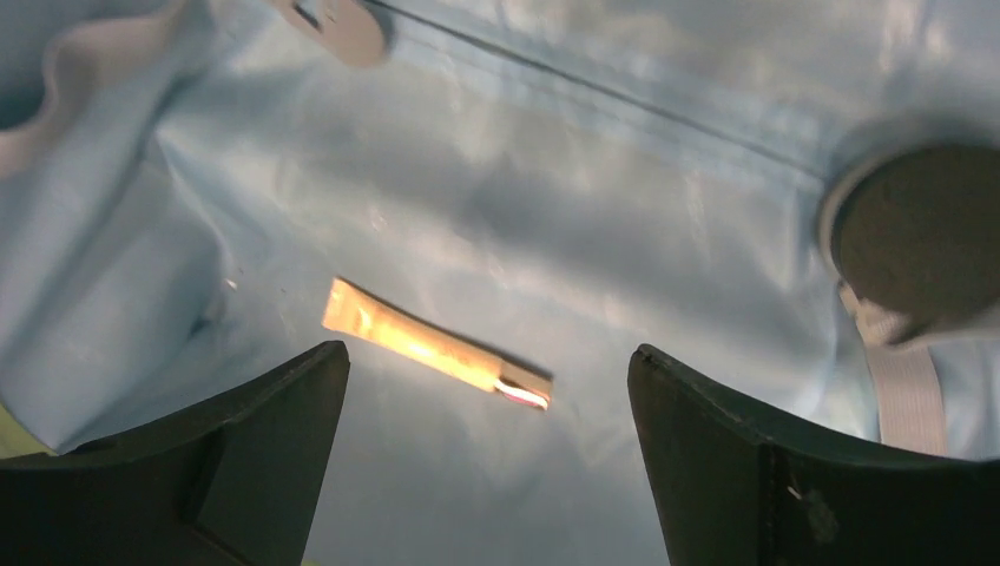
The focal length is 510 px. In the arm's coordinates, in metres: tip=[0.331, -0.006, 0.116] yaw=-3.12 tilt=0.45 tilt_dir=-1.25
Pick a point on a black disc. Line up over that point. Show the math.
Black disc: pixel (918, 217)
Going straight down, the gripper lands at: (514, 248)
Error right in the image ~ 0.143 m
Error up in the image ~ 0.028 m
Image right, in the arm's axes = (cos(yaw), sin(yaw)) = (cos(-3.12), sin(-3.12)) = (-1.000, -0.022)
Image up, in the arm's axes = (-sin(yaw), cos(yaw)) = (0.022, -1.000)
Move = error right * image right + error up * image up = 0.143 * (-1.000, -0.022) + 0.028 * (0.022, -1.000) = (-0.142, -0.031) m
Target = tip + move = (0.331, -0.006) + (-0.142, -0.031) = (0.189, -0.037) m
Length of the move = sqrt((-0.142)**2 + (-0.031)**2) = 0.145 m
Lined up before moving (within 0.02 m)? 0.145 >= 0.02, so no
